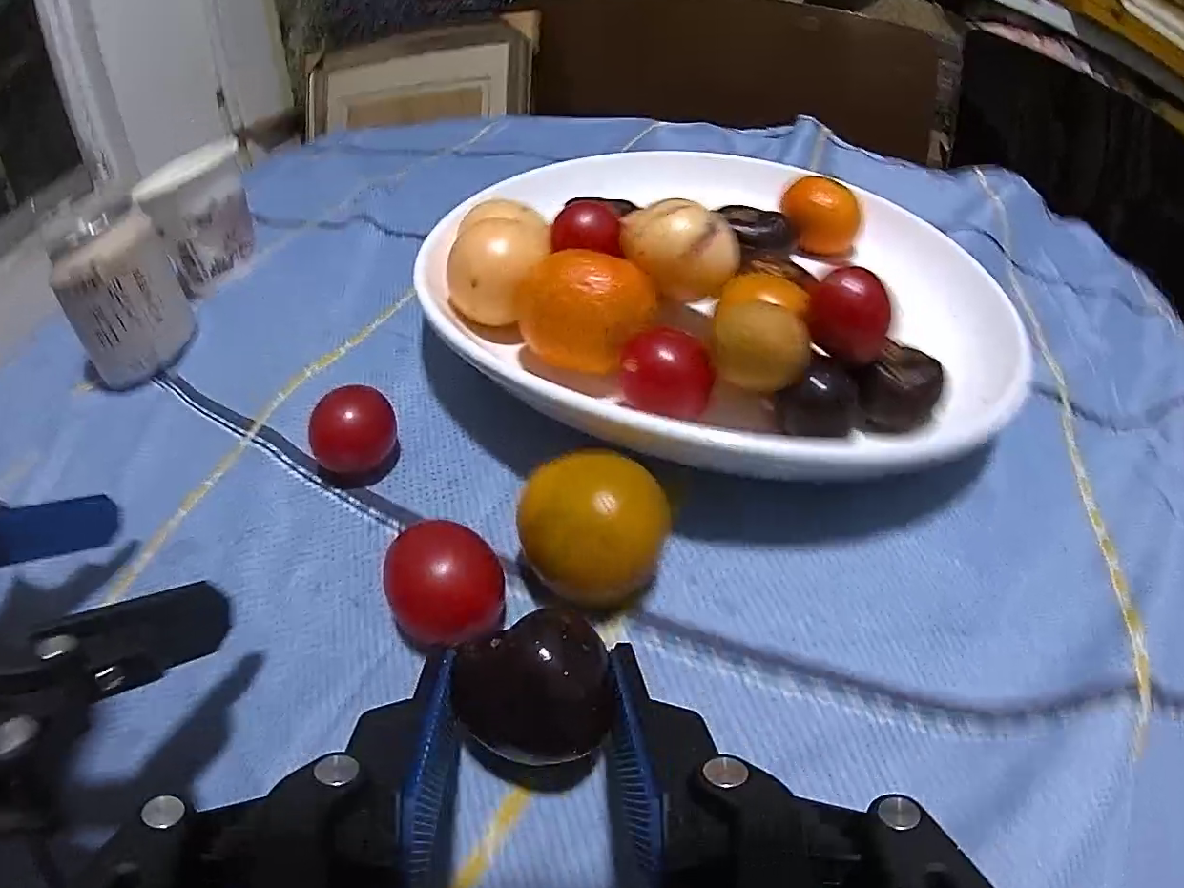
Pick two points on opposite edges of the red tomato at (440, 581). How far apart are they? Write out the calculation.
Actual span ≈ 2.8 cm
Opposite edges: (388, 601), (498, 561)
Span in pixels = √((498 − 388)² + (601 − 561)²) = 117 px
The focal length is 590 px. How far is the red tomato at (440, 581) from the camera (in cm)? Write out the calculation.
Distance = focal length × actual span / span in pixels = 590 × 2.8 / 117 = 14.1 cm
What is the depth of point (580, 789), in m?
0.122
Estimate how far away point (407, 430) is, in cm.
20.2
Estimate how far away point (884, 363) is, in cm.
15.6
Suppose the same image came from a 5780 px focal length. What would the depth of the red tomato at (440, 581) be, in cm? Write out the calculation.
Distance = focal length × actual span / span in pixels = 5780 × 2.8 / 117 = 138.3 cm
